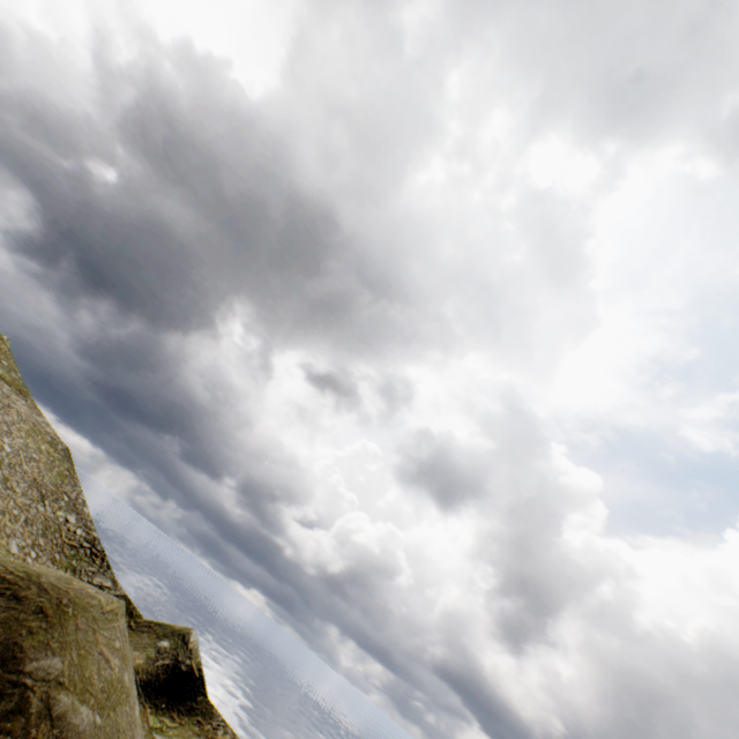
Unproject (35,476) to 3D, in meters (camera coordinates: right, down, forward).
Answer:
(-34.55, 11.04, 38.19)

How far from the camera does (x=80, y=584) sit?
1834 centimetres

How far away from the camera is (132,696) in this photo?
57.0 feet

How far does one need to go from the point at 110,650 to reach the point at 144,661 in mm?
18379

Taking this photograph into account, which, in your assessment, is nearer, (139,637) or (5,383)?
(139,637)

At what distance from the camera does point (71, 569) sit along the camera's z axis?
3559 centimetres

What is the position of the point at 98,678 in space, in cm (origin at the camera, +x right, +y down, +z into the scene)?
(-1140, 1300, 1555)

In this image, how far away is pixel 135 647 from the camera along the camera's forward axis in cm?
3105

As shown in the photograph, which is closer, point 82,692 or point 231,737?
point 82,692

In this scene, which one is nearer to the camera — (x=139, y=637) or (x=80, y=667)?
(x=80, y=667)

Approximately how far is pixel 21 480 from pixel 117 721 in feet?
102

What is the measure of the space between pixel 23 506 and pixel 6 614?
27.5 metres

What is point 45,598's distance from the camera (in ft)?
50.8

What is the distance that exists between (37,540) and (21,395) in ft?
94.0

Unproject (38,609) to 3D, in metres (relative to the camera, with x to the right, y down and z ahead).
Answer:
(-13.39, 9.70, 14.96)

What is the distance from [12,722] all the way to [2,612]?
391cm

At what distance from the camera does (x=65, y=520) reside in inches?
1535

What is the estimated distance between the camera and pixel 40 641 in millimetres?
14117

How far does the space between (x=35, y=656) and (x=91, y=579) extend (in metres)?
29.1

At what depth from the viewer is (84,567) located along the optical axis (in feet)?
121

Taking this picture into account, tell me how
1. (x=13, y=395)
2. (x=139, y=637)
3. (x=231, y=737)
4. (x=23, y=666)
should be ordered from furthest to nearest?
(x=13, y=395) → (x=139, y=637) → (x=231, y=737) → (x=23, y=666)

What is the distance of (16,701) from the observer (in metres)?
12.4

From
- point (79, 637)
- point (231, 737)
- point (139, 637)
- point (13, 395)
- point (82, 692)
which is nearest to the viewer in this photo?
point (82, 692)
